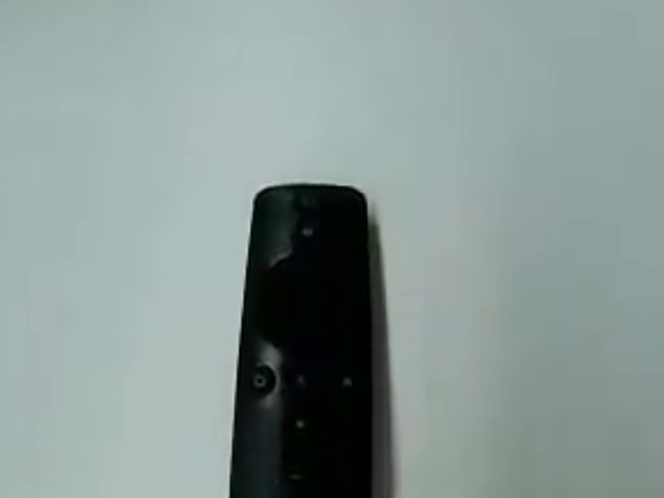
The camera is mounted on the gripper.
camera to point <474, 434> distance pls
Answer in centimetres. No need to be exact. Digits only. 13
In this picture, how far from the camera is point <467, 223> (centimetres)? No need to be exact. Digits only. 16
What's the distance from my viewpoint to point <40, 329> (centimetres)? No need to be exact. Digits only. 17
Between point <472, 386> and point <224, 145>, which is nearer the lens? point <472, 386>
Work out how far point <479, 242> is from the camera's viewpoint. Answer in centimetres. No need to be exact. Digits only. 16
